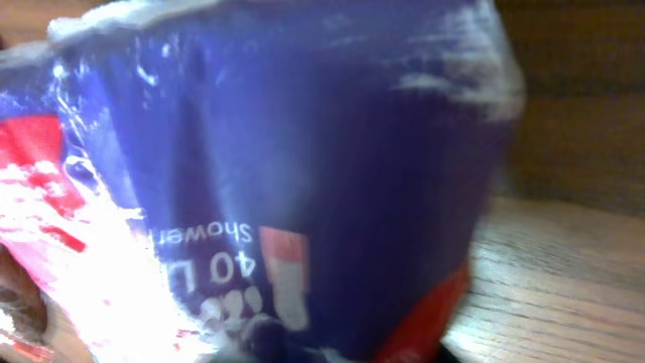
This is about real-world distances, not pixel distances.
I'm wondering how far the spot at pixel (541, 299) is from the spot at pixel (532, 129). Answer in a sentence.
As the crow flies, the spot at pixel (532, 129) to the spot at pixel (541, 299) is 50 mm.
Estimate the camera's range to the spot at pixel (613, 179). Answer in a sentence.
The camera sees the spot at pixel (613, 179) at a depth of 71 mm.
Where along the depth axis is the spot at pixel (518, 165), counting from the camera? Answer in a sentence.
The scene depth at the spot at pixel (518, 165) is 78 mm.
